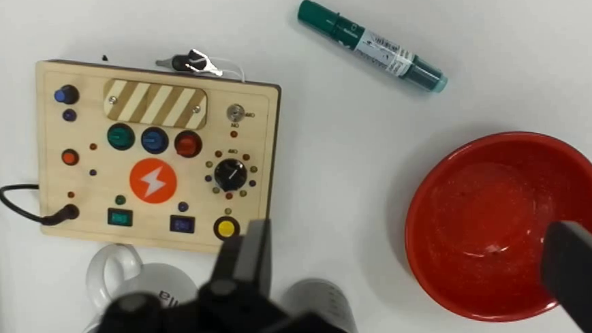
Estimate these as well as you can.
(1) Can you tell if the surface at <20, 41> is more than 0.3 metres away from the camera?
1) No
2) Yes
Solution: 2
(2) How far is the surface at <57, 80> to the surface at <20, 41>?
1) 0.118 metres
2) 0.061 metres
Solution: 2
(3) Which of these two is further from the camera: the surface at <184, 35>, the surface at <197, 310>?
1) the surface at <197, 310>
2) the surface at <184, 35>
Solution: 2
(4) Please verify whether the lens is less than 0.6 metres from the surface at <57, 80>.
1) Yes
2) No
Solution: 1
